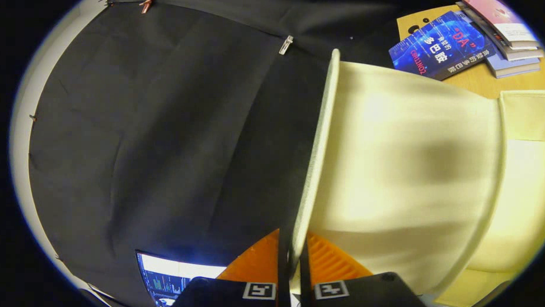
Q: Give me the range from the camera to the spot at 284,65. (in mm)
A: Approximately 674mm.
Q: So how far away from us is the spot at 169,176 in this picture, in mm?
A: I'd say 553mm.
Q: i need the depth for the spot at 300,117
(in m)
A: The spot at 300,117 sits about 0.698m away.
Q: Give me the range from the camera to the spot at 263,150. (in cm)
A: Looks like 65.7cm.
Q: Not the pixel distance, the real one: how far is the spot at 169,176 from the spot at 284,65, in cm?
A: Somewhere around 60.7cm.
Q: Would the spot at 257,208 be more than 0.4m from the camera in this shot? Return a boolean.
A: True
